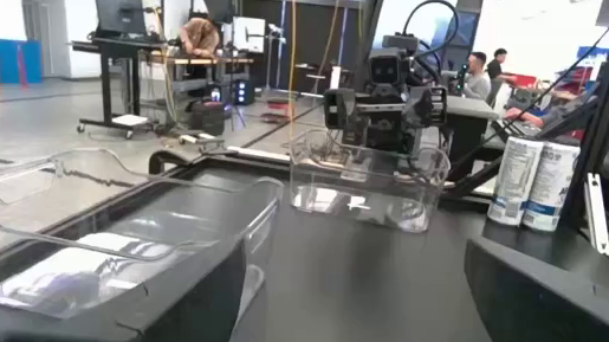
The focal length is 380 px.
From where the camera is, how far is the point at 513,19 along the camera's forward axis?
383.9 cm

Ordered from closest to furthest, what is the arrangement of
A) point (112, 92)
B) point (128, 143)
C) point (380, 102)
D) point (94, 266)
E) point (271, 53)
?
point (94, 266) < point (380, 102) < point (128, 143) < point (112, 92) < point (271, 53)

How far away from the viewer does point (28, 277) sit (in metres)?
0.395

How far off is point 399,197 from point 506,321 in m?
0.518

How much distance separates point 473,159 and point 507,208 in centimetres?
42.8

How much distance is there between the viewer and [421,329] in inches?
14.40

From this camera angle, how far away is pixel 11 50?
4596mm

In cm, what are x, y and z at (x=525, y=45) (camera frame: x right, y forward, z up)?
(228.6, 384.5, 129.7)

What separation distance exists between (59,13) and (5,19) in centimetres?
58.7

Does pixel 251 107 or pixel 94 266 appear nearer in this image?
pixel 94 266

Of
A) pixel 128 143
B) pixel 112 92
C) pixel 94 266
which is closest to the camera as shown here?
pixel 94 266

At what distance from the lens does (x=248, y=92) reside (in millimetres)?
4626

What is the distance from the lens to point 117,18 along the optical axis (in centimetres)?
343.2

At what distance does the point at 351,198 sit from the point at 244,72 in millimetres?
4197

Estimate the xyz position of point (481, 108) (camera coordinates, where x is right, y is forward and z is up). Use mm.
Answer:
(540, 1137, 191)

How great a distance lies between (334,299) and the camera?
1.322 ft

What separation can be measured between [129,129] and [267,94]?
65.21 inches

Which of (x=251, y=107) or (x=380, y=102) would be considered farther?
(x=251, y=107)

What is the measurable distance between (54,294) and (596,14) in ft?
15.818

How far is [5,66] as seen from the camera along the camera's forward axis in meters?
4.597

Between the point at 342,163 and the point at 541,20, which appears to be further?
the point at 541,20

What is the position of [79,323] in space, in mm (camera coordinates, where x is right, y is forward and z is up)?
(-36, 62, -24)

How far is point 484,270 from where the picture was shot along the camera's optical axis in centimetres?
9.2
